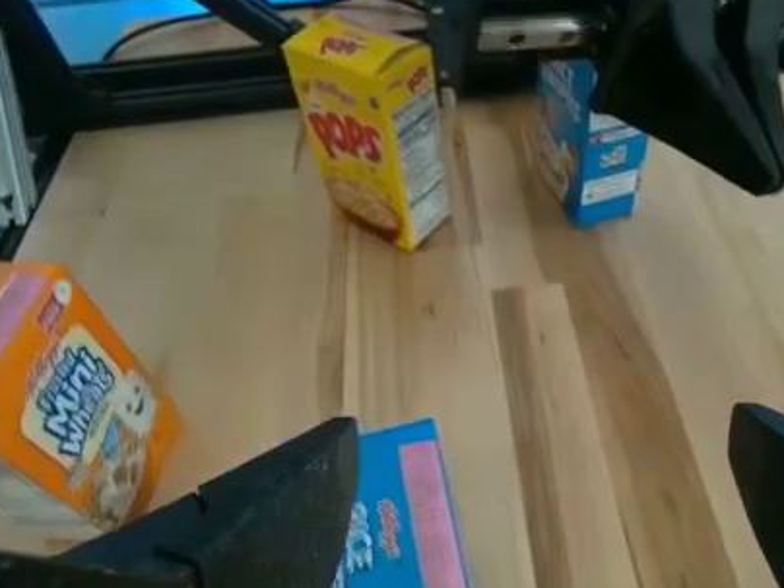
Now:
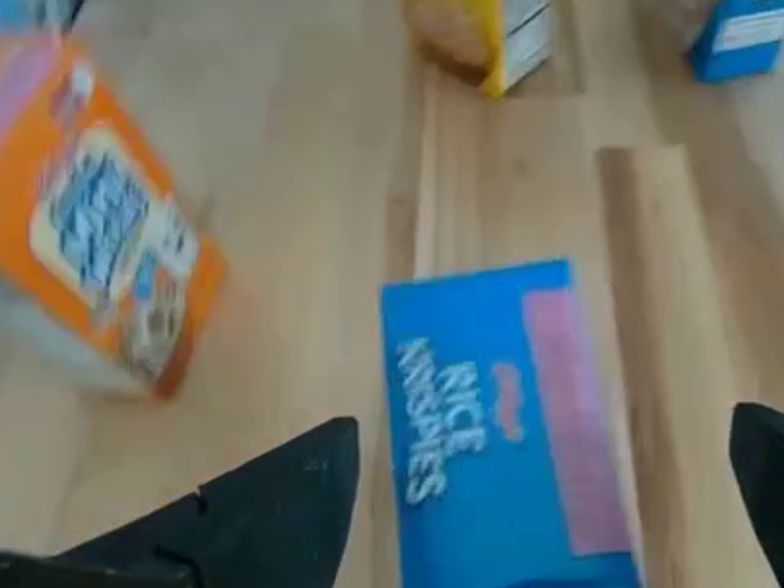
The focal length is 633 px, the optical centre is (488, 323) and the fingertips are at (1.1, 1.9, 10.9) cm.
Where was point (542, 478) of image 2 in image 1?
[412, 584]
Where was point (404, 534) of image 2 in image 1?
out of view
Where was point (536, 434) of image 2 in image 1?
[409, 552]
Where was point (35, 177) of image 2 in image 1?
[27, 376]
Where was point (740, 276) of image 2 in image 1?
[613, 388]
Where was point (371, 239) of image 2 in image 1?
[306, 383]
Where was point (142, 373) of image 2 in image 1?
[110, 521]
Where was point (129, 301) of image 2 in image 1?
[98, 461]
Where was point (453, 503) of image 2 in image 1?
out of view
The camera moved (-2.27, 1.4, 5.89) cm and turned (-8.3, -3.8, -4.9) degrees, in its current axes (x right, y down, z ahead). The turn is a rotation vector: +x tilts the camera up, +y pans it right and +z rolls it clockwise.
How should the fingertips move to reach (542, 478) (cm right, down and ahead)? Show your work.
Match in image 1: (412, 584)
Lens distortion: small
Corrected for the turn = (412, 584) rotated by (8.3, 3.8, 4.9) degrees = (440, 476)
Disparity in x = 440 - 542 = -102 px
Pixels from centre = 440 - 488 = -48 px
Depth = (focal length · move right - pixels from centre · move ahead) / disparity = (633 · (-2.27) - (-48) · 5.89) / (-102) = (-1436.91 - (-282.72)) / (-102) = -1154.19 / (-102) = 11.3 cm
Right of the camera = (x - centre x) · depth / focal length = (542 - 488) · 11.3 / 633 = 1.0 cm
Down from the camera = (y - centre y) · depth / focal length = (478 - 323) · 11.3 / 633 = 2.8 cm
From the fingertips = (right, down, depth) - fingertips = (1.0, 2.8, 11.3) - (1.1, 1.9, 10.9) = (-0.1, 0.9, 0.4) cm
Between the fingers? maybe
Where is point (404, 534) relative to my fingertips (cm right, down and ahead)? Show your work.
Match in image 1: out of view, so can't triangulate
Estimated depth ≈ 11.1 cm
Right of the camera = (x - centre x) · depth / focal length = (404 - 488) · 11.1 / 633 = -1.5 cm
Down from the camera = (y - centre y) · depth / focal length = (534 - 323) · 11.1 / 633 = 3.7 cm
From the fingertips = (right, down, depth) - fingertips = (-1.5, 3.7, 11.1) - (1.1, 1.9, 10.9) = (-2.6, 1.8, 0.2) cm
Between the fingers? no
